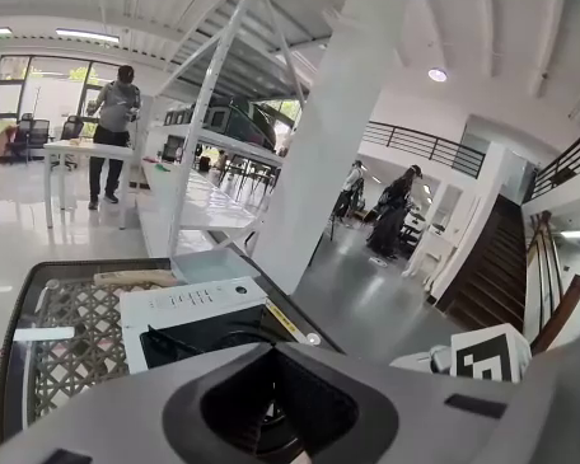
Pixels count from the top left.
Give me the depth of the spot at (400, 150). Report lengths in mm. 5079 millimeters.
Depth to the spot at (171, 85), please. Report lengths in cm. 125.2 centimeters.
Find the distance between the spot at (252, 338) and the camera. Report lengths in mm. 257 millimeters.
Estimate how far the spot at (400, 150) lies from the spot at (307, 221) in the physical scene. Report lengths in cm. 571.2 centimeters.
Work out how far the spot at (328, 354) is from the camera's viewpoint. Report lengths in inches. 3.4 inches.
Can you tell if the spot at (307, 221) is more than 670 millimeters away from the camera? Yes.
